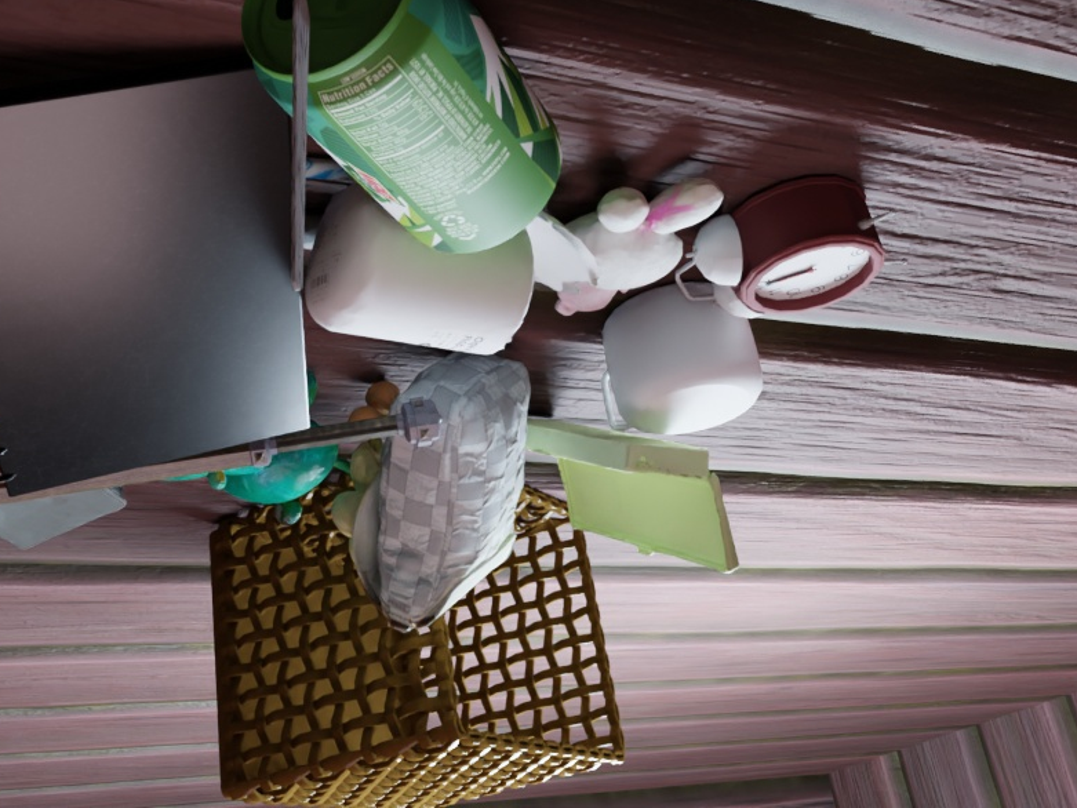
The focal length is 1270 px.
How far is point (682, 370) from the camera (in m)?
0.78
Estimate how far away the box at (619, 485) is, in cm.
86.0
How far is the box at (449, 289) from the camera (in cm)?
64.6
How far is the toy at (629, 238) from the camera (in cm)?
69.8
